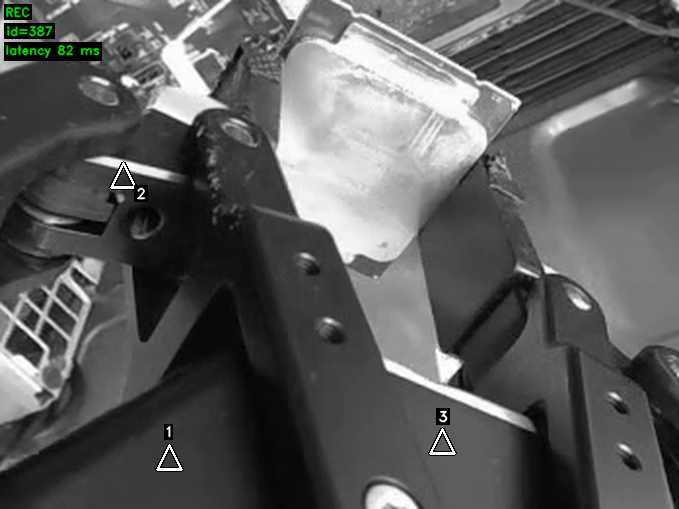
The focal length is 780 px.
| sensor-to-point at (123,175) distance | 101 mm |
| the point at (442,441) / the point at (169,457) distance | 31 mm |
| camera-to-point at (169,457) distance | 66 mm |
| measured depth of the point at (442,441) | 84 mm |
